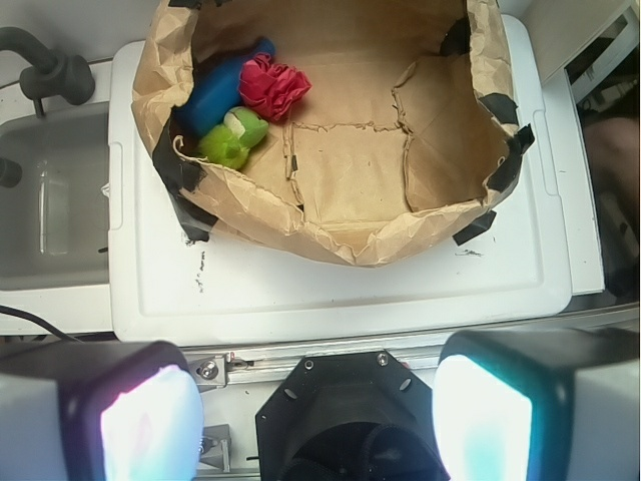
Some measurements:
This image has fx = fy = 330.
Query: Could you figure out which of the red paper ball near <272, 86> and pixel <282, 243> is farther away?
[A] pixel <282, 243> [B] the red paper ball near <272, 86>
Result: B
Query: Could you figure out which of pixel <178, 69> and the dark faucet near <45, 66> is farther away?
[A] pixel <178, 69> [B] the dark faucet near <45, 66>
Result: B
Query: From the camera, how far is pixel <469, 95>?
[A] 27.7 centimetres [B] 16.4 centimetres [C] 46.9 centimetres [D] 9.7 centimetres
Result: A
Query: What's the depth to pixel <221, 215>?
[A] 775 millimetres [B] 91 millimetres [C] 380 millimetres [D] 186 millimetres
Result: D
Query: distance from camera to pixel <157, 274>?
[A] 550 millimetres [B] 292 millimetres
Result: B
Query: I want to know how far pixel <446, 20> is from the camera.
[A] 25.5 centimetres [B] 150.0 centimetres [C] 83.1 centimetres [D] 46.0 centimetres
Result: A
